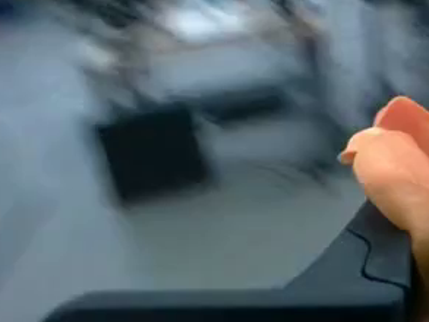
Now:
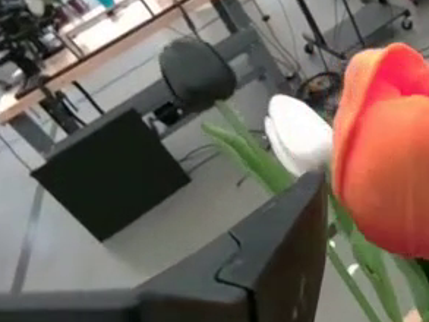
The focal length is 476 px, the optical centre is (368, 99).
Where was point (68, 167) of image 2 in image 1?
[119, 132]
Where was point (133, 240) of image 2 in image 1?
[144, 222]
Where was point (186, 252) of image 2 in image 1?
[188, 253]
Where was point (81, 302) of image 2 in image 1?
on the gripper
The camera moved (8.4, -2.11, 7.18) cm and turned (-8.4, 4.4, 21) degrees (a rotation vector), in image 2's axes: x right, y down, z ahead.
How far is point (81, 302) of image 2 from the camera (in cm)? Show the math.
Same point in image 1: it moves with the camera, so can't triangulate
Depth ≈ 3.5 cm
